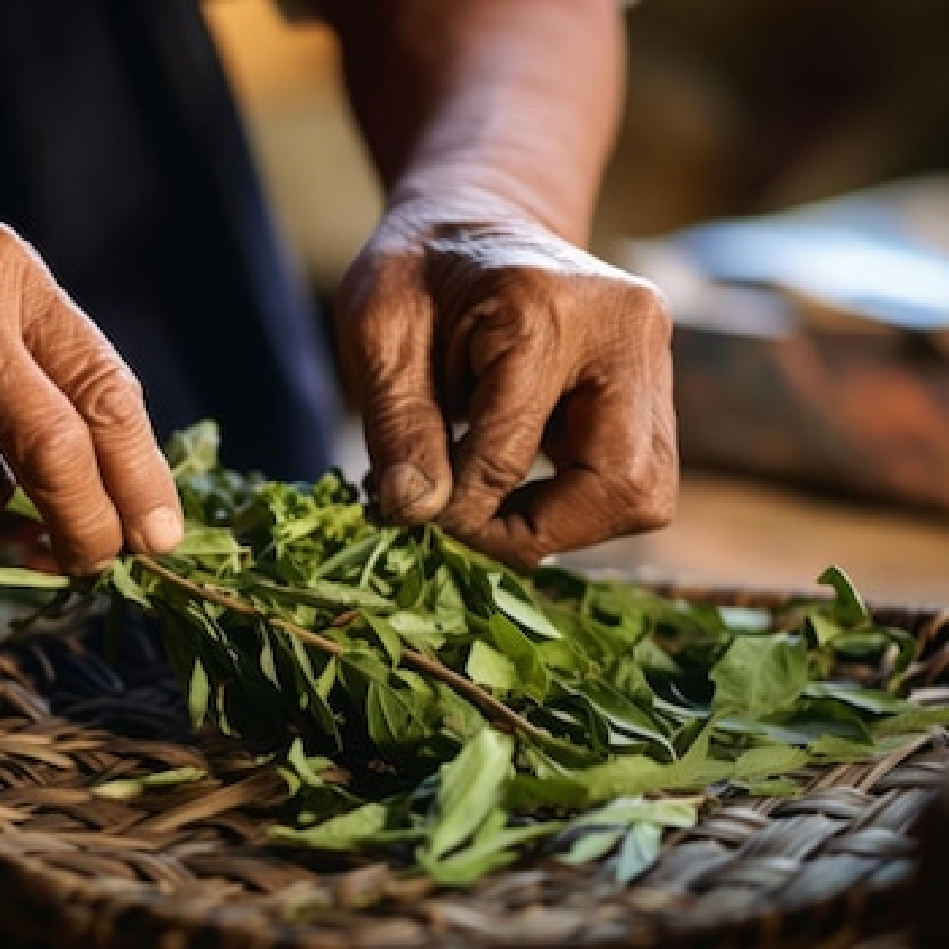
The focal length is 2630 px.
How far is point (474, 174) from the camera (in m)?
0.789
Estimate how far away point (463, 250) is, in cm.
72.5
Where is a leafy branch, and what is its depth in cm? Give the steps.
Pixel: (339, 647)
Edge pixels: (139, 561), (544, 734)
Size in the image = √((544 - 139)² + (734 - 561)²) = 440 px
Real size ≈ 10.6 cm
Depth = focal length · real size / size in the image = 2630 · 10.6 / 440 = 63.4 cm
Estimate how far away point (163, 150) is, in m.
0.937
